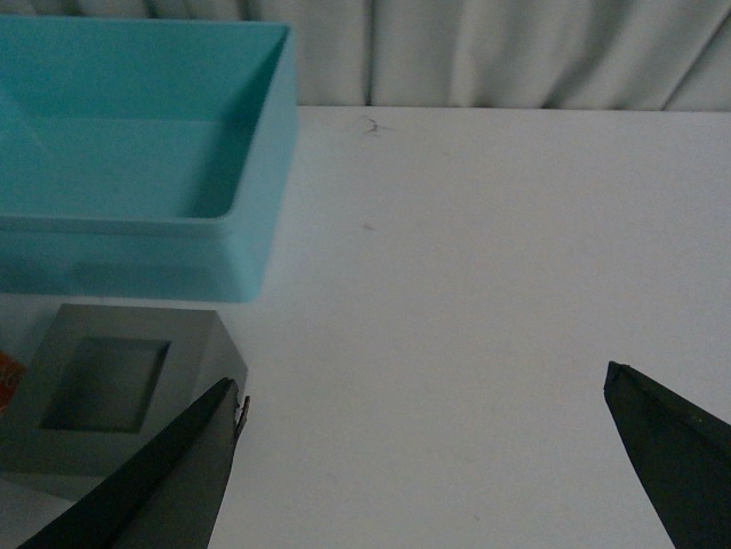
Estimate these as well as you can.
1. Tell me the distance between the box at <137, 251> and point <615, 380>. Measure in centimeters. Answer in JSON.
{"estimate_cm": 28.0}
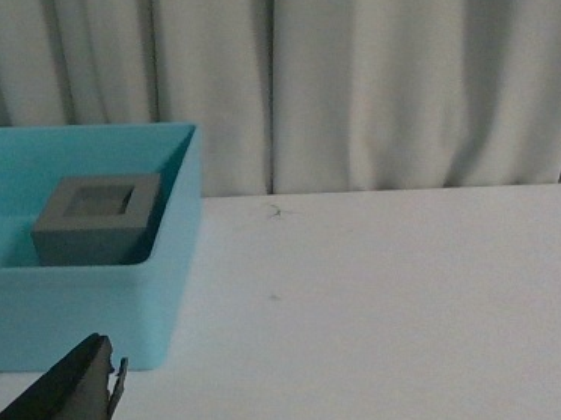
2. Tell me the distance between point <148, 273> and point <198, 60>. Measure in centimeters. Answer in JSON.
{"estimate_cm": 25.5}
